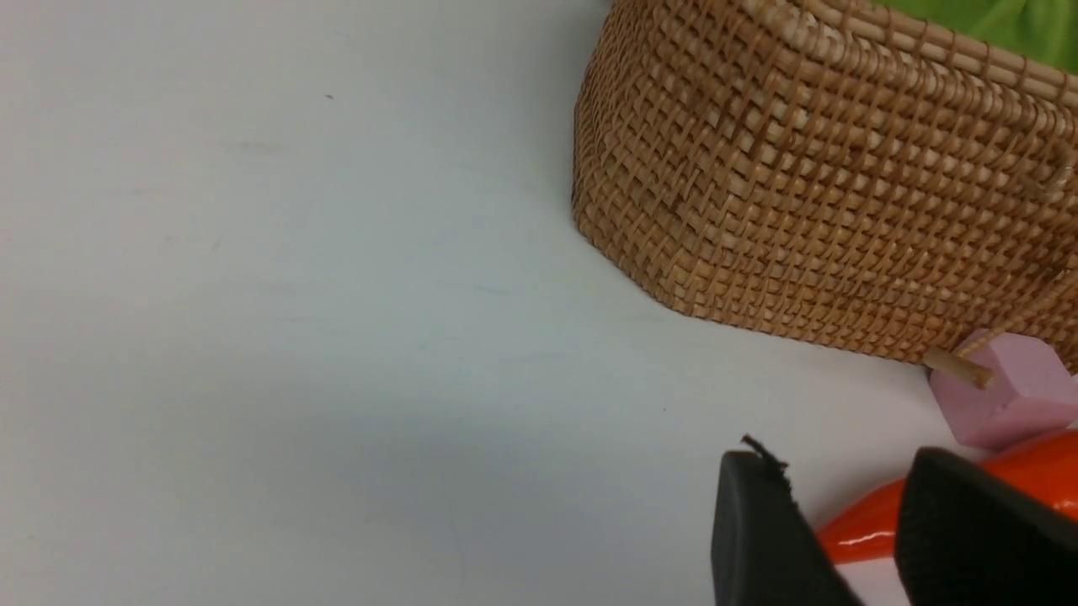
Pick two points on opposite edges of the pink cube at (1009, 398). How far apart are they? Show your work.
Actual size ≈ 3.8 cm
Endpoints: (982, 347), (1029, 437)
Size in pixels = √((1029 - 982)² + (437 - 347)²) = 102 px
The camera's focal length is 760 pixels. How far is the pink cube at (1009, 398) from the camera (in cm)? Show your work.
Depth = focal length × actual size / size in pixels = 760 × 3.8 / 102 = 28.3 cm
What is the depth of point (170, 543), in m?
0.193
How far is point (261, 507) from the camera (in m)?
0.205
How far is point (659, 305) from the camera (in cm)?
31.3
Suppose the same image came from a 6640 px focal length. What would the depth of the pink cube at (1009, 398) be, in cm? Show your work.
Depth = focal length × actual size / size in pixels = 6640 × 3.8 / 102 = 247.4 cm
